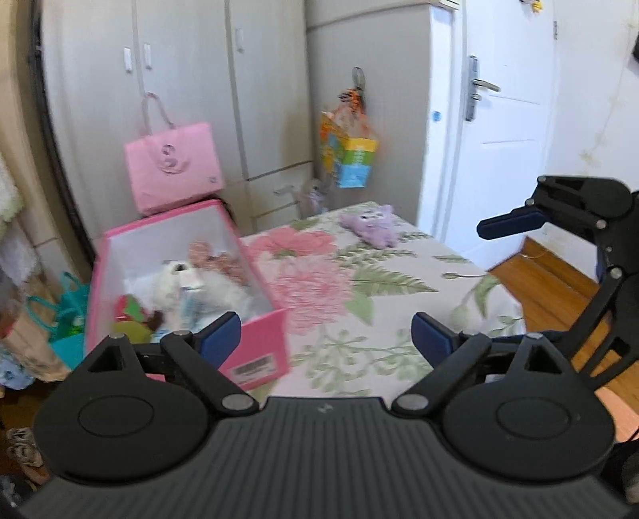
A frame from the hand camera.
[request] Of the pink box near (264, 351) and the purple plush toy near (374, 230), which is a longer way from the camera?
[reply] The purple plush toy
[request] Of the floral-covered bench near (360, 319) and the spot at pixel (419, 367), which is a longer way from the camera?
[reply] The floral-covered bench near (360, 319)
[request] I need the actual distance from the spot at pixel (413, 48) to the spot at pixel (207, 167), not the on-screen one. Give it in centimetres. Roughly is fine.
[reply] 77 centimetres
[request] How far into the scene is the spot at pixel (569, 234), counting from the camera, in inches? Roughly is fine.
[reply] 48 inches
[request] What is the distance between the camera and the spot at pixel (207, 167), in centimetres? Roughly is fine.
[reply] 94 centimetres
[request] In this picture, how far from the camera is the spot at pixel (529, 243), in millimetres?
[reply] 1497 millimetres
